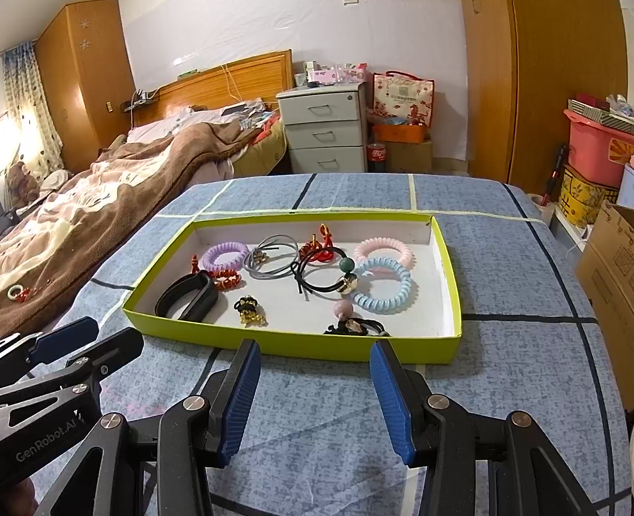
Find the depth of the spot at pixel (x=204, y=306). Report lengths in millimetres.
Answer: Somewhere near 239 mm.
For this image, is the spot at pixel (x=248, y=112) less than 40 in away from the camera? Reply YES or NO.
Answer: NO
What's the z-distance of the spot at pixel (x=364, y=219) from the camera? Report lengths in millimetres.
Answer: About 289 mm from the camera.
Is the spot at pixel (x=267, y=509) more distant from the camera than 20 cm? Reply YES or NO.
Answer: NO
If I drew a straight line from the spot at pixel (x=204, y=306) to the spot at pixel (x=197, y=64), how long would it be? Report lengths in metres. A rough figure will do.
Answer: About 2.14 m apart.
